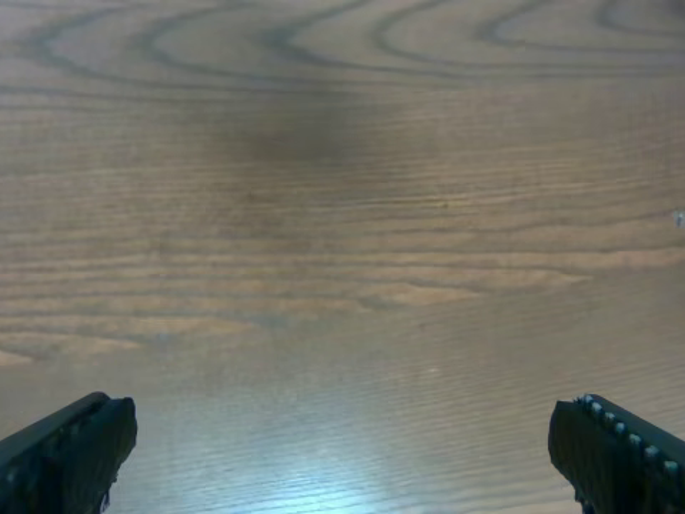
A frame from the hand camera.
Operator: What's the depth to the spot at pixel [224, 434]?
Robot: 13.2 inches
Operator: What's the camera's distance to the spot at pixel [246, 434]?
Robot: 13.3 inches
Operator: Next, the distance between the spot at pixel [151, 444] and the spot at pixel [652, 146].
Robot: 20.1 inches
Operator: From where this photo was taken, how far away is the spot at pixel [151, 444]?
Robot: 12.9 inches
